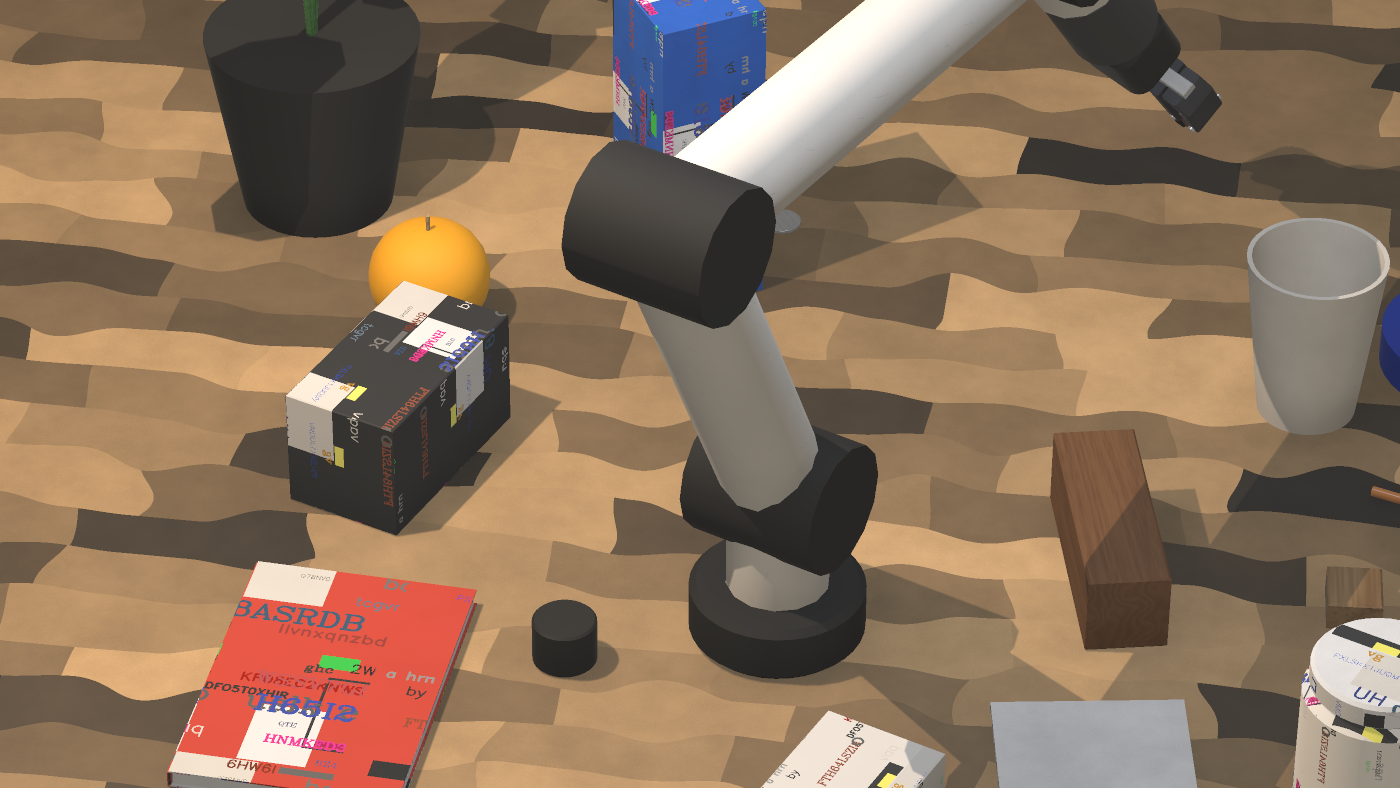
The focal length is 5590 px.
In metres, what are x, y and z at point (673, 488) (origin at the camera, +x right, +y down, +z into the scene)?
(-0.016, 0.055, 3.274)

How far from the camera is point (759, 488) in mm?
3055

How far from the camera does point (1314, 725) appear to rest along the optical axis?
2907 mm

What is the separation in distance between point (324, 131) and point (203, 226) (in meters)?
0.123

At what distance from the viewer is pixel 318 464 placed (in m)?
3.236

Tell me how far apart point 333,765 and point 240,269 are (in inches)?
19.33

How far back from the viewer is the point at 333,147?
342.5 cm

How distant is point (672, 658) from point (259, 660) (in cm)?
23.2

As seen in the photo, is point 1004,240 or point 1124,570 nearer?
point 1124,570

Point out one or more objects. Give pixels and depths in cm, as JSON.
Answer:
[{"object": "book", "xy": [323, 682], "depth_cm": 311.3}, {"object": "coin", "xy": [787, 222], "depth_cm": 349.0}]

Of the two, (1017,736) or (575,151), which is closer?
(1017,736)

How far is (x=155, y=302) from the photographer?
3422mm

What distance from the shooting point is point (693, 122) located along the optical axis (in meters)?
3.336

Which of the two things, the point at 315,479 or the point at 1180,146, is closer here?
the point at 315,479

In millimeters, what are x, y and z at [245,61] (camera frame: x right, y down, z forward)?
(-278, -203, 3418)

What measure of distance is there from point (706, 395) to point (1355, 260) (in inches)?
20.46

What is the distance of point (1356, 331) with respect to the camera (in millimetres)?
3270

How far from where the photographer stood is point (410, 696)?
310.3 cm
